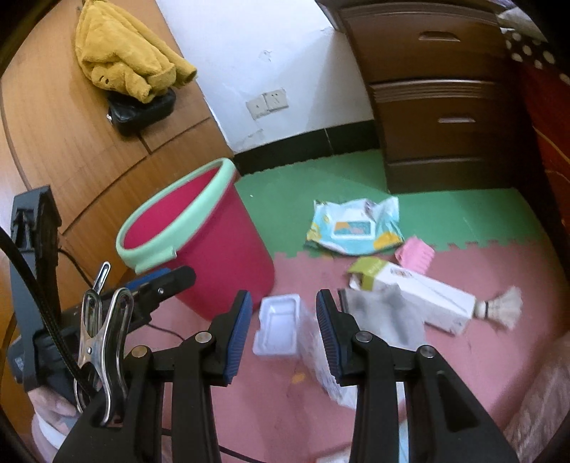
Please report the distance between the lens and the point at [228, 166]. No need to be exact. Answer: 30 centimeters
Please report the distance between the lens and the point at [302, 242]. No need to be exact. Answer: 53 centimeters
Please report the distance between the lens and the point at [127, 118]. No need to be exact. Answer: 42 centimeters
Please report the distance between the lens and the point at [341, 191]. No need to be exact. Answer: 63 centimeters
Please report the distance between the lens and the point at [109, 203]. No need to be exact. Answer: 47 centimeters
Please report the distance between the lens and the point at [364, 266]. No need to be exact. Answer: 35 centimeters
